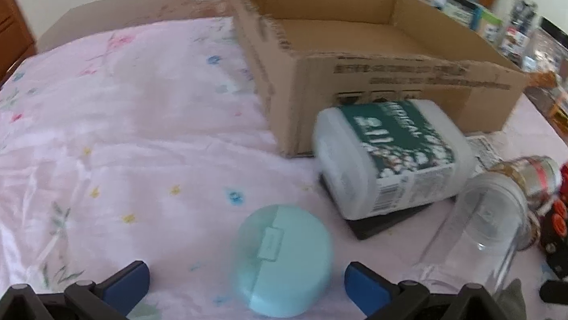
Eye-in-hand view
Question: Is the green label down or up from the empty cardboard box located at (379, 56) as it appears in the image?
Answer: down

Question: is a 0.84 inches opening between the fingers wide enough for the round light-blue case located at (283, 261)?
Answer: no

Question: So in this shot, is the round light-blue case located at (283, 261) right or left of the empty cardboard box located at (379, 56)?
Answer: left

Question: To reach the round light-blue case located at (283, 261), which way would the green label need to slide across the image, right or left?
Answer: left

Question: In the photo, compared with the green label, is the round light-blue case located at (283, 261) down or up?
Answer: down

